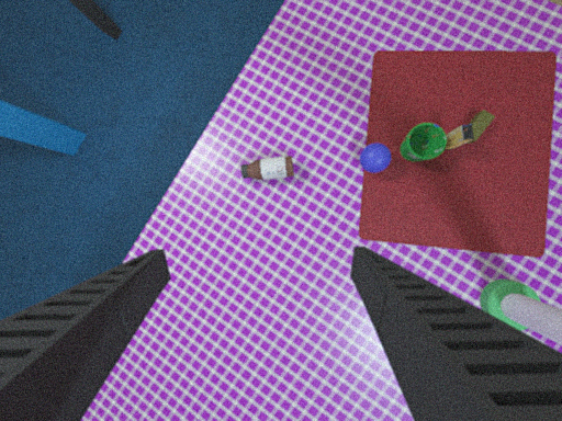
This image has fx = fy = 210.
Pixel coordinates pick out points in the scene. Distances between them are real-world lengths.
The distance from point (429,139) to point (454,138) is 0.040m.
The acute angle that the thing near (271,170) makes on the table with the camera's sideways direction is 5 degrees.
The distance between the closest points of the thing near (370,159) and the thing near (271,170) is 0.134m.
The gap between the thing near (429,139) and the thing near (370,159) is 0.028m.
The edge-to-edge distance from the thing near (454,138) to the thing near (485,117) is 0.019m.
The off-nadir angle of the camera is 7 degrees.
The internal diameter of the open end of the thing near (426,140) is 0.061m.
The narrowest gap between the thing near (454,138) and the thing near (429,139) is 0.017m.
